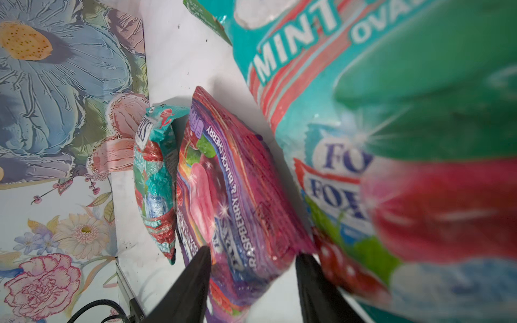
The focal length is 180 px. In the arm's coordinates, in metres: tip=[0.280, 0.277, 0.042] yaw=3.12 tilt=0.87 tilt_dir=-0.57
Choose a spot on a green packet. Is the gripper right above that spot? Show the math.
Green packet: pixel (155, 163)
Spot straight below the gripper: (249, 255)
Offset right in the picture ≈ -0.110 m
Offset up in the picture ≈ 0.038 m
Picture right, in the arm's axes = (cos(yaw), sin(yaw)) = (cos(3.12), sin(3.12)) = (-1.000, 0.022)
Picture up, in the arm's axes = (-sin(yaw), cos(yaw)) = (-0.022, -1.000)
Move = offset right × picture right + offset up × picture up = -0.110 × (-1.000, 0.022) + 0.038 × (-0.022, -1.000) = (0.109, -0.040) m
Goal = tip + move = (0.280, 0.277) + (0.109, -0.040) = (0.389, 0.237) m
Distance to move = √(0.109² + (-0.040)²) = 0.116 m
Lined up (within 0.02 m)? 0.116 ≥ 0.02, so no
